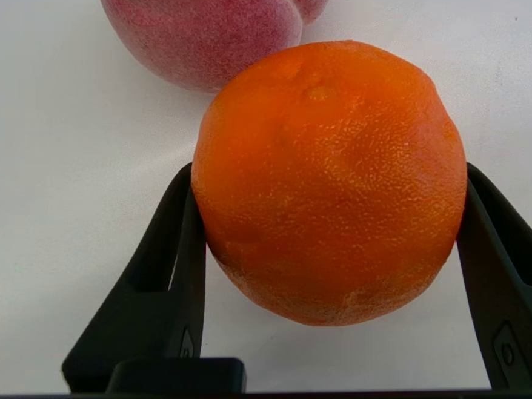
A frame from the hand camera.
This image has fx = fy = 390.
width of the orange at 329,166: 0.064m
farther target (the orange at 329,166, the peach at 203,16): the peach
